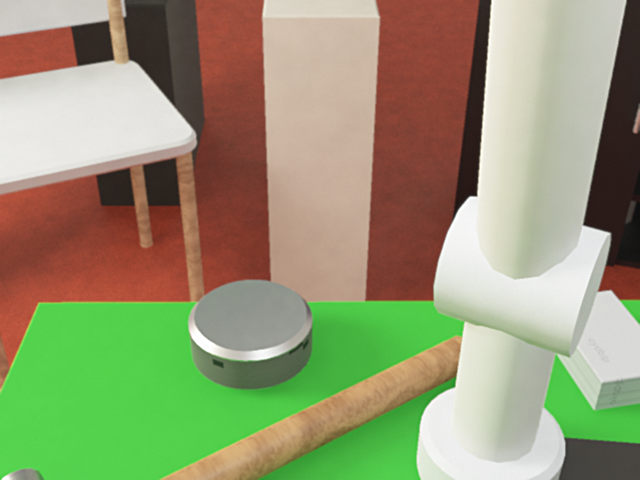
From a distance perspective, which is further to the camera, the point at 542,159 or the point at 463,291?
the point at 463,291

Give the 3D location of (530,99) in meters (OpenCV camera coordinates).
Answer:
(0.080, -0.054, 0.308)

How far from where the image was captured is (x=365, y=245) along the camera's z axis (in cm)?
159.8

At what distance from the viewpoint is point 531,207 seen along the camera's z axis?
1.122 ft

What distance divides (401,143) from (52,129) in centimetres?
120.3

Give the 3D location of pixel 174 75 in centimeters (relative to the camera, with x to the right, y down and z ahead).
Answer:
(-34.5, -39.0, 190.8)

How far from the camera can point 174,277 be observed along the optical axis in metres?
1.82

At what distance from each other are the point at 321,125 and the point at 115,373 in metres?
0.96

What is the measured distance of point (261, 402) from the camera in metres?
0.53

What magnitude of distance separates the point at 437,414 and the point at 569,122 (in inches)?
8.73

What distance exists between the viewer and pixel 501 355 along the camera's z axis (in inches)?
15.87

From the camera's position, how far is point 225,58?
2.92 m

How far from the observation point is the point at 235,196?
6.958 feet

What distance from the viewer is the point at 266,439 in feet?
1.54

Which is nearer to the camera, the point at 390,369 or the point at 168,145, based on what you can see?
the point at 390,369

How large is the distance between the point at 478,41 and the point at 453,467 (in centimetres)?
137.7

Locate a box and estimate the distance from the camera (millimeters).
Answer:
(607, 355), 532 millimeters

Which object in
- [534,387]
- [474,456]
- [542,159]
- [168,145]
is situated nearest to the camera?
[542,159]
